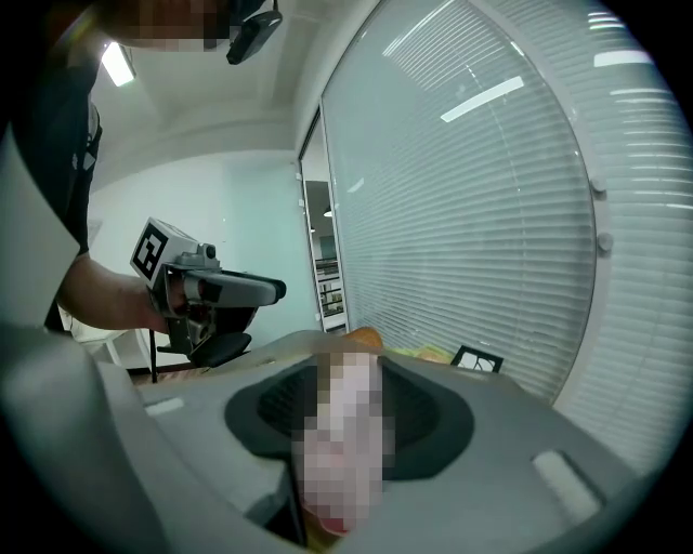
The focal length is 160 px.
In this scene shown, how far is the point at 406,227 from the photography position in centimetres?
58.5

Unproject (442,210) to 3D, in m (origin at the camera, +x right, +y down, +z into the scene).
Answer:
(0.295, -0.201, 0.441)

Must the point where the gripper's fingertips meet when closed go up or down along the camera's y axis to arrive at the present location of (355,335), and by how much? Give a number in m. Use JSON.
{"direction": "down", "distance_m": 0.175}

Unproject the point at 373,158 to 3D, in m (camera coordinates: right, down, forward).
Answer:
(0.123, -0.547, 0.661)

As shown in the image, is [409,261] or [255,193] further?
[255,193]

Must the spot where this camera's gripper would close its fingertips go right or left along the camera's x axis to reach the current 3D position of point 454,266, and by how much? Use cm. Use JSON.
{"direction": "right", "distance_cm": 33.2}

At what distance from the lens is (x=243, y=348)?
1343mm

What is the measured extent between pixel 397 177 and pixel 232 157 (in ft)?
7.286

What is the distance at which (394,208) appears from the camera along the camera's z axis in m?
0.620

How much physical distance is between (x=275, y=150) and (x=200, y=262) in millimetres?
2417

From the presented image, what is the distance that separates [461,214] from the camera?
388 millimetres

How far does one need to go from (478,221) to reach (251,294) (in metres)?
0.513

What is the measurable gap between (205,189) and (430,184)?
232.8 cm

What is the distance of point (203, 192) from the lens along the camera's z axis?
4.755 ft

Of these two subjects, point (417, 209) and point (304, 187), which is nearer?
point (417, 209)

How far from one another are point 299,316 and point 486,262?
6.783 feet

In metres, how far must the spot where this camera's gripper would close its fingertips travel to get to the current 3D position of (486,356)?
0.441

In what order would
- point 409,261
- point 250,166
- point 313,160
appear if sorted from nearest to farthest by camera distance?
point 409,261 < point 250,166 < point 313,160

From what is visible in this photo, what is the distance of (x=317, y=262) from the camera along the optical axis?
2.268m

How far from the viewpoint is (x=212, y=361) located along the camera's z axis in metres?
1.060

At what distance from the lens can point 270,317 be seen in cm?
191.7

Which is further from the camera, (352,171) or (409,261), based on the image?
(352,171)

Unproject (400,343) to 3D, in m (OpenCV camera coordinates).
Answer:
(0.254, 0.323, 0.723)

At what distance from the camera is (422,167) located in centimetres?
45.9

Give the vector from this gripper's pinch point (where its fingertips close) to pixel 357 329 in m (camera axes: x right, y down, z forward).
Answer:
(0.052, 0.161, 0.521)

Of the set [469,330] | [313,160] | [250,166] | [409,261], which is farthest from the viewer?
[313,160]

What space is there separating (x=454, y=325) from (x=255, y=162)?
2.512 metres
